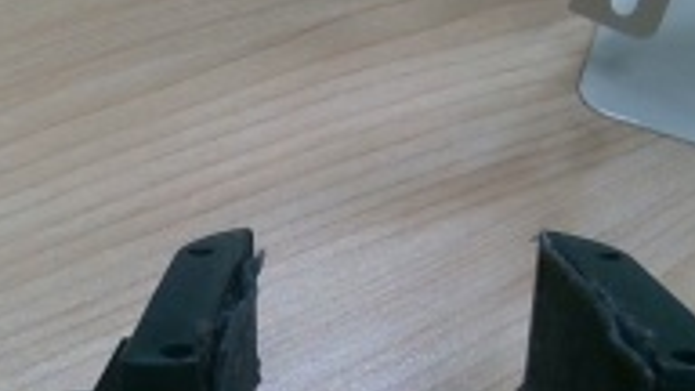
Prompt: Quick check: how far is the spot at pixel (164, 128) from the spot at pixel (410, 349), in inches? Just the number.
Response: 3.2

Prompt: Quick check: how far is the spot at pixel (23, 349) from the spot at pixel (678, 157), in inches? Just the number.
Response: 6.4

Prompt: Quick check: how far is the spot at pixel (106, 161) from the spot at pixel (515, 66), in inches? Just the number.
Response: 4.6

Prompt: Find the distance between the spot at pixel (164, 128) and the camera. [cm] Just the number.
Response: 19.0

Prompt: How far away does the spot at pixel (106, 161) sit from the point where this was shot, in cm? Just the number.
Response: 18.0

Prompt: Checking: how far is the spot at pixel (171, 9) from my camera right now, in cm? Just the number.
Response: 22.6

